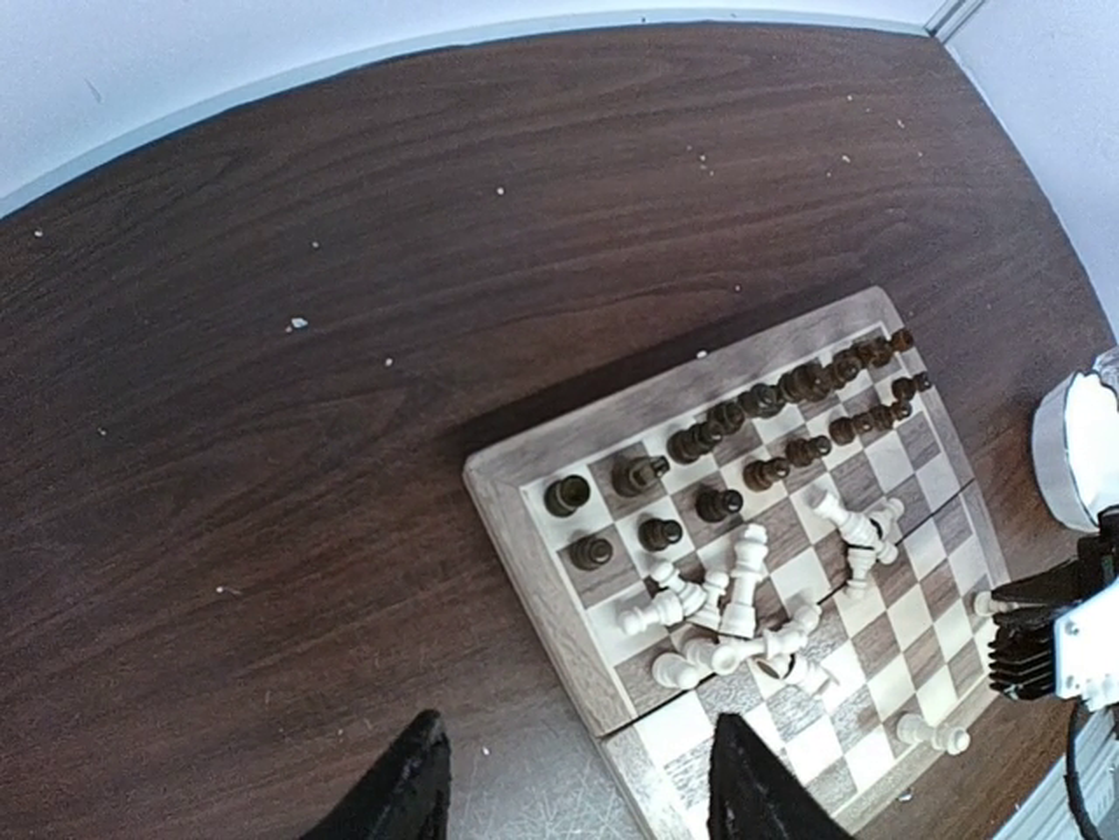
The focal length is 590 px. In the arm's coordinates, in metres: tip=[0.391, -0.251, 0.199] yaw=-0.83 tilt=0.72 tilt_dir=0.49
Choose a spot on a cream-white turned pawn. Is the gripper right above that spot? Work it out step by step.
Cream-white turned pawn: at (667, 611)
Spot straight below the gripper: (499, 647)
Error right in the picture ≈ 0.071 m
Error up in the picture ≈ 0.018 m
Picture right, in the arm's axes = (cos(yaw), sin(yaw)) = (cos(-0.83), sin(-0.83)) = (0.675, -0.738)
Picture up, in the arm's axes = (-sin(yaw), cos(yaw)) = (0.738, 0.675)
Move = error right × picture right + error up × picture up = 0.071 × (0.675, -0.738) + 0.018 × (0.738, 0.675) = (0.061, -0.040) m
Target = tip + move = (0.391, -0.251) + (0.061, -0.040) = (0.452, -0.291) m
Length of the move = √(0.061² + (-0.040)²) = 0.073 m
Lined up (within 0.02 m)? 0.073 ≥ 0.02, so no
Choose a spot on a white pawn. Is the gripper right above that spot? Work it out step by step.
White pawn: at (915, 730)
Spot straight below the gripper: (499, 647)
Error right in the picture ≈ 0.227 m
Error up in the picture ≈ -0.061 m
Picture right, in the arm's axes = (cos(yaw), sin(yaw)) = (cos(-0.83), sin(-0.83)) = (0.675, -0.738)
Picture up, in the arm's axes = (-sin(yaw), cos(yaw)) = (0.738, 0.675)
Move = error right × picture right + error up × picture up = 0.227 × (0.675, -0.738) + (-0.061) × (0.738, 0.675) = (0.108, -0.209) m
Target = tip + move = (0.391, -0.251) + (0.108, -0.209) = (0.499, -0.460) m
Length of the move = √(0.108² + (-0.209)²) = 0.235 m
Lined up (within 0.02 m)? 0.235 ≥ 0.02, so no
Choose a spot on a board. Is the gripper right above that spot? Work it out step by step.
Board: at (903, 648)
Spot straight below the gripper: (499, 647)
Error right in the picture ≈ 0.227 m
Error up in the picture ≈ -0.014 m
Picture right, in the arm's axes = (cos(yaw), sin(yaw)) = (cos(-0.83), sin(-0.83)) = (0.675, -0.738)
Picture up, in the arm's axes = (-sin(yaw), cos(yaw)) = (0.738, 0.675)
Move = error right × picture right + error up × picture up = 0.227 × (0.675, -0.738) + (-0.014) × (0.738, 0.675) = (0.143, -0.177) m
Target = tip + move = (0.391, -0.251) + (0.143, -0.177) = (0.534, -0.428) m
Length of the move = √(0.143² + (-0.177)²) = 0.228 m
Lined up (within 0.02 m)? 0.228 ≥ 0.02, so no
